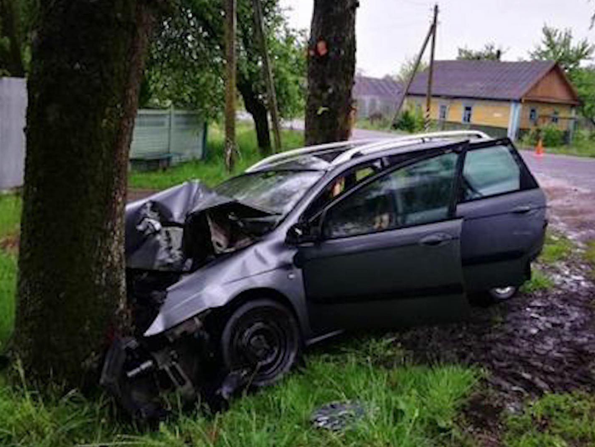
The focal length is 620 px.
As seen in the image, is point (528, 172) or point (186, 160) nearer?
point (528, 172)

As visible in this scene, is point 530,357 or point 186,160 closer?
point 530,357

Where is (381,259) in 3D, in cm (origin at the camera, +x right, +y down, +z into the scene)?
(58, 25, 431)

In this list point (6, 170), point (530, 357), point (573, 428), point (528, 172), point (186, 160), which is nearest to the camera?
point (573, 428)

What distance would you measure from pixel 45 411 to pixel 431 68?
1003 inches

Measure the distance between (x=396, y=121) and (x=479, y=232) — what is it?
1394 inches

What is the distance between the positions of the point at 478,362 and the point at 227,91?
9.30 metres

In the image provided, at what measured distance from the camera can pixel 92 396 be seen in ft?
11.9

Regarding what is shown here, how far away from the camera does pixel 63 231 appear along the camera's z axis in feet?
11.3

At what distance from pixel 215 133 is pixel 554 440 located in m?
22.5

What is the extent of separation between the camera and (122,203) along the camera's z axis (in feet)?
12.1

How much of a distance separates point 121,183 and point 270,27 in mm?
14604

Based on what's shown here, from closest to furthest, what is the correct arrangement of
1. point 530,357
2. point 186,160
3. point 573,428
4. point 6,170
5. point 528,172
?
point 573,428
point 530,357
point 528,172
point 6,170
point 186,160

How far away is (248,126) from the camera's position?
33548mm

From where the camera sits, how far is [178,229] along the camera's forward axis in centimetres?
464

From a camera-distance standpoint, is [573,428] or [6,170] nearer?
[573,428]

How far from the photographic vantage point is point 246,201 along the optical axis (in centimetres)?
478

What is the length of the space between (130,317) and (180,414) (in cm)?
85

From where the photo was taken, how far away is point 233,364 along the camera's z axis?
382 cm

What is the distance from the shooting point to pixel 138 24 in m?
3.46

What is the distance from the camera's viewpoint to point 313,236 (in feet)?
13.9

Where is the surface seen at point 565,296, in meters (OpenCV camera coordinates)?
(2.58, 0.70, 5.91)

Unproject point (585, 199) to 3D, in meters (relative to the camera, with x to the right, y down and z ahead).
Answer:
(5.92, -0.48, 12.60)
